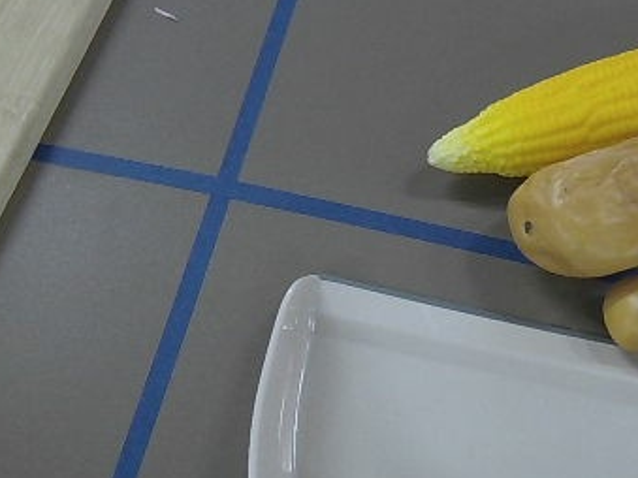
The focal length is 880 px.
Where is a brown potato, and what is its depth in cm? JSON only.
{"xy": [603, 211], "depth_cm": 36.6}
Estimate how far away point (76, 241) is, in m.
0.42
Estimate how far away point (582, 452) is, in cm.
38.1
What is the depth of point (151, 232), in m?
0.42
